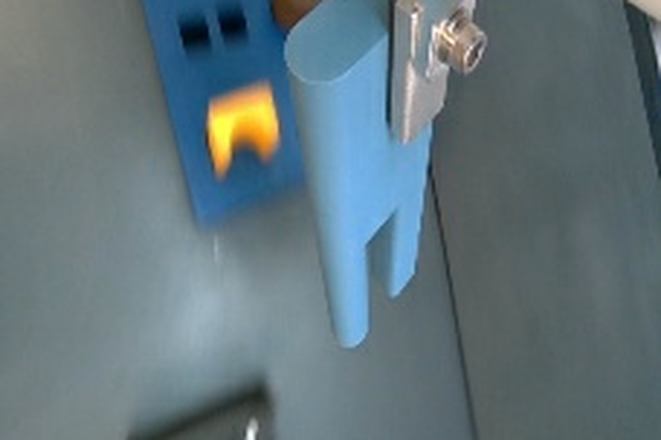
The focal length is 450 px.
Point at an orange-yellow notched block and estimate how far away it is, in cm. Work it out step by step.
Location: (244, 117)
Edges: (211, 140), (277, 118)
Apparent size = sqrt((277 - 211)^2 + (140 - 118)^2) = 70 px
True size ≈ 5.0 cm
Depth = focal length * true size / apparent size = 450 * 5.0 / 70 = 32.1 cm
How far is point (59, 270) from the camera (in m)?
0.373
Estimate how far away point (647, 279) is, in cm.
40.3
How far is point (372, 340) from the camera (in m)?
0.462
